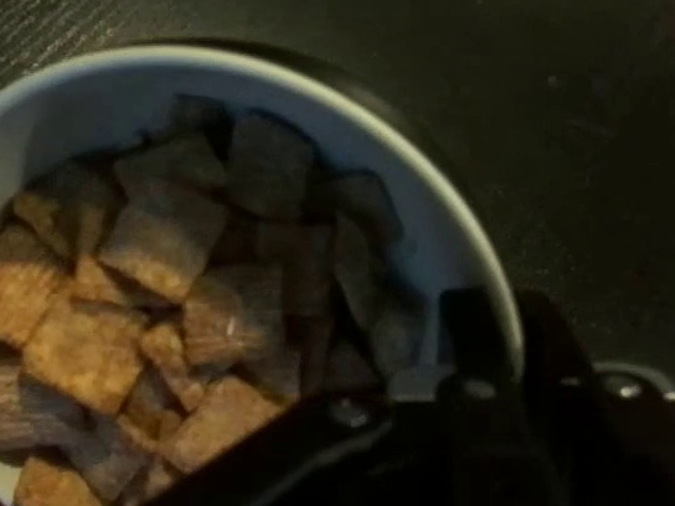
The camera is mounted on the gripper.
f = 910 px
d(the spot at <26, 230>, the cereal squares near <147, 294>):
3 cm
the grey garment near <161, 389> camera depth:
not in the image
